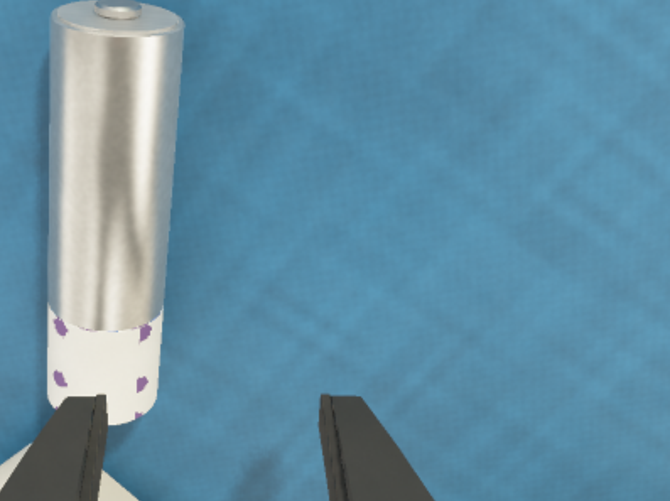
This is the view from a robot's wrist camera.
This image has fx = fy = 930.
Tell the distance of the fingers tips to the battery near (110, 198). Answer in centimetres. approx. 2.8 cm
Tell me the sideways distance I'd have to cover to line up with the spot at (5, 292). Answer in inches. left by 1.1 in
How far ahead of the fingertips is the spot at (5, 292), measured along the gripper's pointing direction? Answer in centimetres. approx. 1.9 cm
